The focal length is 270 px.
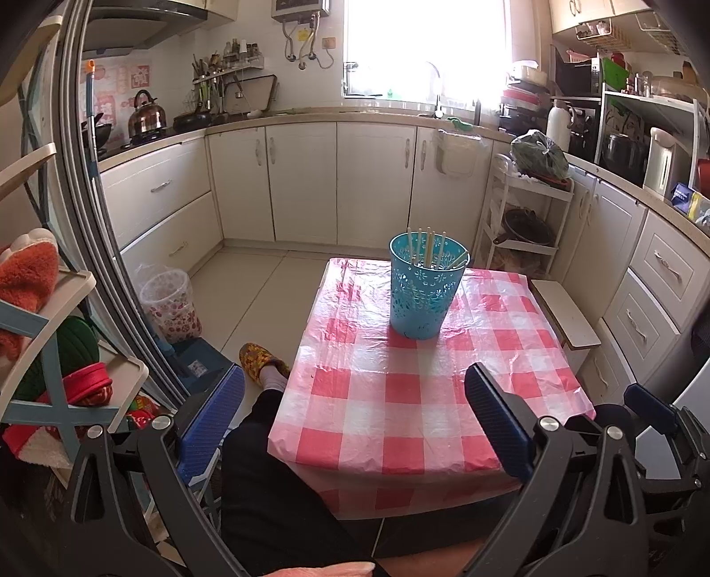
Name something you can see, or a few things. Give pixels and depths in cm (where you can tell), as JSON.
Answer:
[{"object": "red-and-white checked cloth", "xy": [400, 395], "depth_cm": 38.1}, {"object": "teal perforated basket", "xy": [424, 289], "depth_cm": 40.1}, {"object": "shelf rack", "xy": [45, 355]}, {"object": "lined bin", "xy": [171, 302], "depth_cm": 82.7}]

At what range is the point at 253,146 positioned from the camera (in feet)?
3.917

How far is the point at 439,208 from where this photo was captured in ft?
4.117

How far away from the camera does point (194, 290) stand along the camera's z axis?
126.4cm

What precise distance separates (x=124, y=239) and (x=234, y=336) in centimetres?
63.2

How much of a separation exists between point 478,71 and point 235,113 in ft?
5.285

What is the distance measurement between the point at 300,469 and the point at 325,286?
37.6 cm

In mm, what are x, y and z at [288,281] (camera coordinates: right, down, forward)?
(-325, -35, 1345)

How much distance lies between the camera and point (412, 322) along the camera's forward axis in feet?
1.487

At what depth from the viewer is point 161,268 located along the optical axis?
0.944 metres

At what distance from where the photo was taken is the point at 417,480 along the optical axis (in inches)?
11.24

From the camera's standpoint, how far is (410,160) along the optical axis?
114.3 cm

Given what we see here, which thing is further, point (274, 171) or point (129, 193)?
point (274, 171)

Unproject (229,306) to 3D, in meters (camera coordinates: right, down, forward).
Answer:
(-0.576, 0.083, 1.179)

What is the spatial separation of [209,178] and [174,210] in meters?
0.334

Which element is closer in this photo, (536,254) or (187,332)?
(187,332)

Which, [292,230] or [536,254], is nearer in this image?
[536,254]

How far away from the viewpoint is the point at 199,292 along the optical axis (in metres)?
1.252
